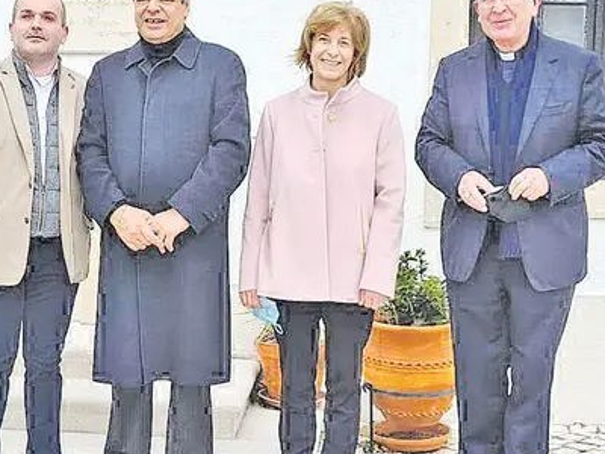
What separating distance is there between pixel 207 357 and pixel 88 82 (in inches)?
44.0

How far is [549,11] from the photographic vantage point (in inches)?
251

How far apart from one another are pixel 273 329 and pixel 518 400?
177cm

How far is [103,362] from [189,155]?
85 cm

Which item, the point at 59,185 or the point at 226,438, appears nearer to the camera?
the point at 59,185

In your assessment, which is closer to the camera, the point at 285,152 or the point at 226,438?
the point at 285,152

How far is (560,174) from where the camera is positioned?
4.29 m

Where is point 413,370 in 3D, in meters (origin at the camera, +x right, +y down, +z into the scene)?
(0.51, 0.66, 5.48)

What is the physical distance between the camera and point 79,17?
6.02 m

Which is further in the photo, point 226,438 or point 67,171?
point 226,438

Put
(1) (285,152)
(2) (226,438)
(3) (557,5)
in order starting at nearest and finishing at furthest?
(1) (285,152)
(2) (226,438)
(3) (557,5)

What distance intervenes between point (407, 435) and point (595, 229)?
4.95 feet

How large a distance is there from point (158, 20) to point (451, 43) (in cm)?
226

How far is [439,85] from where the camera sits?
461 centimetres

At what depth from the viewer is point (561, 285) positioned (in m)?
4.42

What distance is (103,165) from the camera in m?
4.26

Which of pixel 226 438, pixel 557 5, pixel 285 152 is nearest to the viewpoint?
pixel 285 152

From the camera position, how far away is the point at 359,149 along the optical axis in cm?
426

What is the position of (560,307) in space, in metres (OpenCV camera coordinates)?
(0.96, 0.30, 4.48)

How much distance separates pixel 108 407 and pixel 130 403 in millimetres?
814

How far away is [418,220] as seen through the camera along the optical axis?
618 centimetres

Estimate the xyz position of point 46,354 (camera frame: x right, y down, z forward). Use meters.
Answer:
(-0.98, 0.49, 4.43)

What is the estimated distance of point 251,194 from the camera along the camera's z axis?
4360 millimetres
